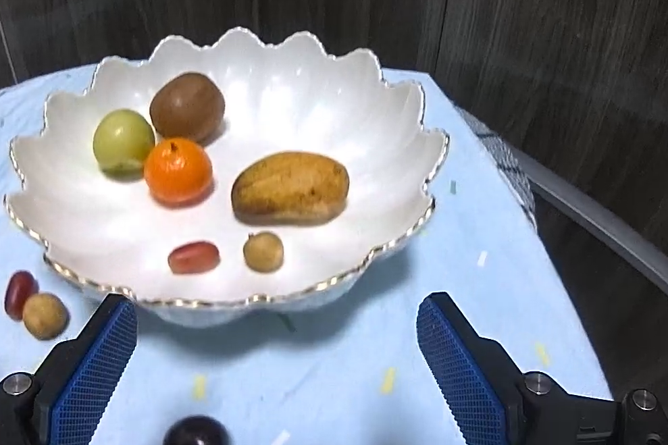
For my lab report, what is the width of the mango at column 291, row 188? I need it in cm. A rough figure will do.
Roughly 5 centimetres.
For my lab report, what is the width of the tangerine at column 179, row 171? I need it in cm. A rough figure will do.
Roughly 5 centimetres.
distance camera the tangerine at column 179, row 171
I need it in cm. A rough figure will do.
It's about 27 centimetres away.
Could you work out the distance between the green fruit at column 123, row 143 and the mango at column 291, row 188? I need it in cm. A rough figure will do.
Around 13 centimetres.
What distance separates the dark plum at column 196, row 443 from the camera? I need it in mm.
Roughly 149 millimetres.
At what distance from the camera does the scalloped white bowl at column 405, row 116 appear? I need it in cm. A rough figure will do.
Maybe 28 centimetres.
